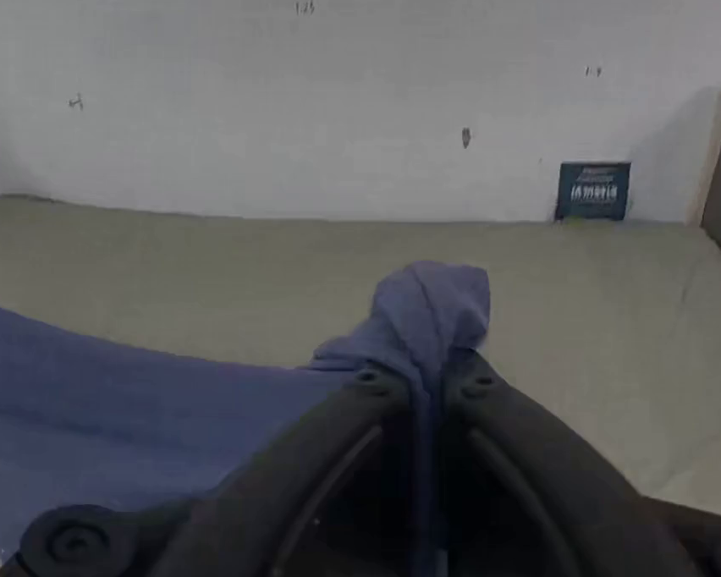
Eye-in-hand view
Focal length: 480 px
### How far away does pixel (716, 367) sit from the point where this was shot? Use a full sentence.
From where the picture was taken, pixel (716, 367) is about 61.2 centimeters away.

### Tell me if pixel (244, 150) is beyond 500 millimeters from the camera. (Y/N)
Y.

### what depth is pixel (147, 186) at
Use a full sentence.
The camera sees pixel (147, 186) at a depth of 116.2 centimeters.

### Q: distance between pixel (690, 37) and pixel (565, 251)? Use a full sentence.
Between pixel (690, 37) and pixel (565, 251), the distance is 54.7 centimeters.

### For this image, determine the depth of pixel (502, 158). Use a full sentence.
The distance between the lens and pixel (502, 158) is 98.9 centimeters.

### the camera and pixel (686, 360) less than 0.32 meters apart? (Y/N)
N.

